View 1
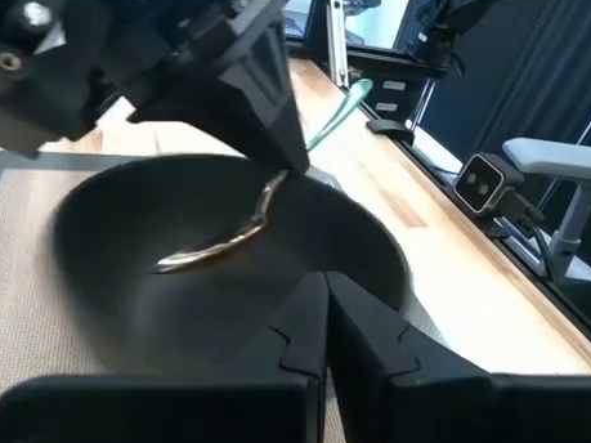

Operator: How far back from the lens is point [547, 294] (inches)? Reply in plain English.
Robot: The distance between the lens and point [547, 294] is 12.8 inches.
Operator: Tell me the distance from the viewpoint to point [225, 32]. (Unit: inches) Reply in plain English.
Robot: Point [225, 32] appears at a camera distance of 5.5 inches.
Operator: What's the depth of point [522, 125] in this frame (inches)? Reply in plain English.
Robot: From the viewpoint of this photo, point [522, 125] is 83.9 inches away.
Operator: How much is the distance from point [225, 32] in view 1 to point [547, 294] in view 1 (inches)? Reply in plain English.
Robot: Measured in 3D, the distance from point [225, 32] in view 1 to point [547, 294] in view 1 is 12.3 inches.
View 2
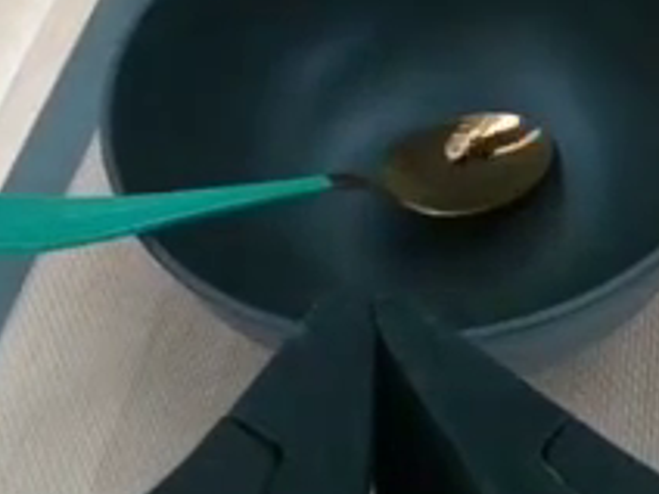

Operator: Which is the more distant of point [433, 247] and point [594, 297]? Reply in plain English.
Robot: Between point [433, 247] and point [594, 297], the one lying at greater depth is point [433, 247].
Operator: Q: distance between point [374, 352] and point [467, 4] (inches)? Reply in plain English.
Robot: The distance of point [374, 352] from point [467, 4] is about 8.6 inches.
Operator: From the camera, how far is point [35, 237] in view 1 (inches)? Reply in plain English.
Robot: The range from the camera to point [35, 237] in view 1 is 9.9 inches.
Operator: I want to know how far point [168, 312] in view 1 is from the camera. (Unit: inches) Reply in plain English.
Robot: The range from the camera to point [168, 312] in view 1 is 8.4 inches.
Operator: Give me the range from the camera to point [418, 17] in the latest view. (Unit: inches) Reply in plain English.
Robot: Point [418, 17] in the latest view has a depth from the camera of 11.5 inches.
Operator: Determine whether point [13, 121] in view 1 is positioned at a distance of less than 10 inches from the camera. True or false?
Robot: True
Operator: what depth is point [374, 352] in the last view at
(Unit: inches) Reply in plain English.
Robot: In camera coordinates, point [374, 352] in the last view has a depth of 3.5 inches.
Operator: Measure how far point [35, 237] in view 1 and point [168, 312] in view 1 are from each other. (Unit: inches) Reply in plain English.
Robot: The real-world distance between point [35, 237] in view 1 and point [168, 312] in view 1 is approximately 4.3 inches.
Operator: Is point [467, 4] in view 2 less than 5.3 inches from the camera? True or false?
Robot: False
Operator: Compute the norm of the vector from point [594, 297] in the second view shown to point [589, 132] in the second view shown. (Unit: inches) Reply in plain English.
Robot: The distance separating point [594, 297] in the second view shown and point [589, 132] in the second view shown is roughly 4.0 inches.
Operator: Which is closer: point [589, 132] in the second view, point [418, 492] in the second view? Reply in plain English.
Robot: Weighing point [589, 132] in the second view against point [418, 492] in the second view for camera distance, the nearer is point [418, 492] in the second view.
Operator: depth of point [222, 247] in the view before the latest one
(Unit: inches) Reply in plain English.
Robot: The z-distance from the camera to point [222, 247] in the view before the latest one is 6.8 inches.
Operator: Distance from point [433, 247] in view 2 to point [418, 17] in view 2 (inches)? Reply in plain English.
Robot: Measured in 3D, the distance from point [418, 17] in view 2 to point [433, 247] in view 2 is 2.7 inches.
